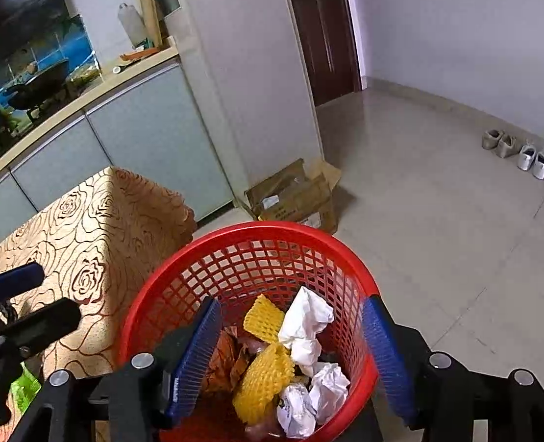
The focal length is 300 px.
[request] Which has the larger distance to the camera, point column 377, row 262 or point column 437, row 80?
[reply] Point column 437, row 80.
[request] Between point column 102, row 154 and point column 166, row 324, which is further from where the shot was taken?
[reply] Point column 102, row 154.
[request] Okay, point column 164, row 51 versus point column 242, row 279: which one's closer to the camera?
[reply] Point column 242, row 279.
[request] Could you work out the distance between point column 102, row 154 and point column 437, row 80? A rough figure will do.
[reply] Approx. 1875 mm.
